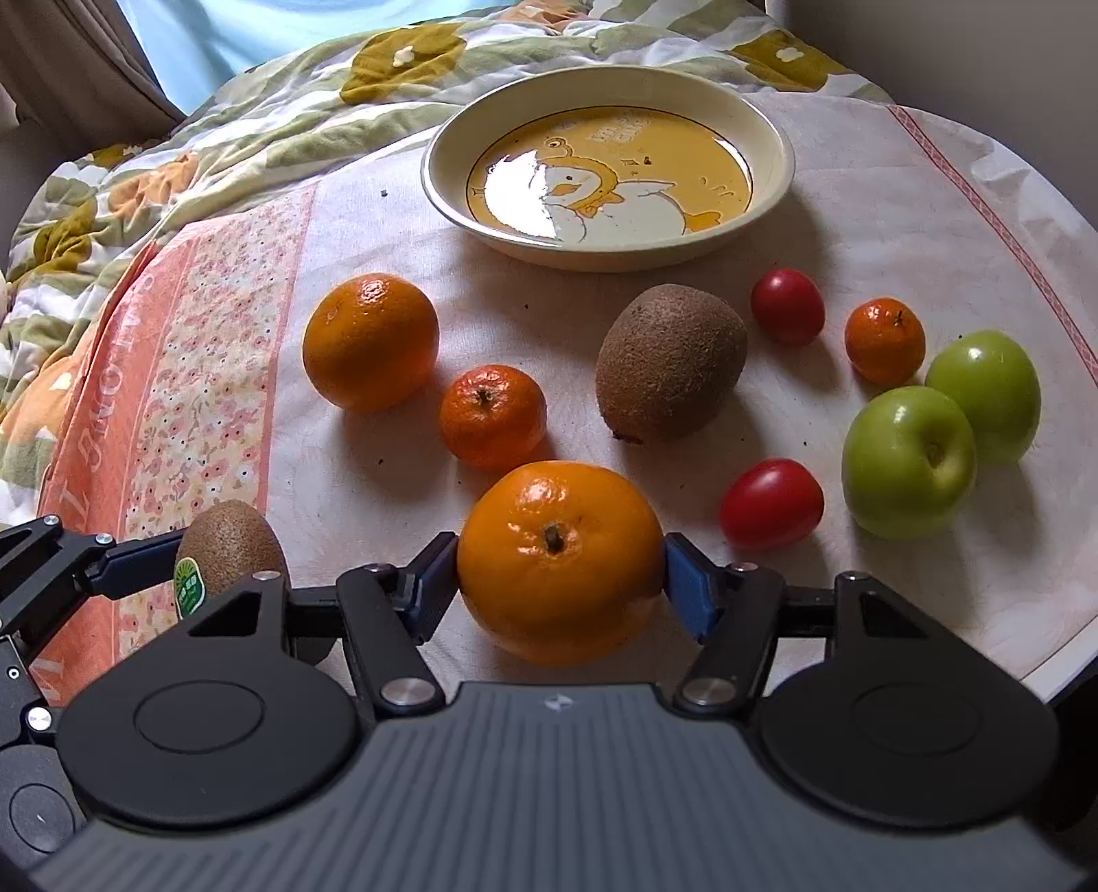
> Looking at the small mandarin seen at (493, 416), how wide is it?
1.5 in
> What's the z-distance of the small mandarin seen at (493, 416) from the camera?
6.8 in
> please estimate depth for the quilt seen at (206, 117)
34.3 in
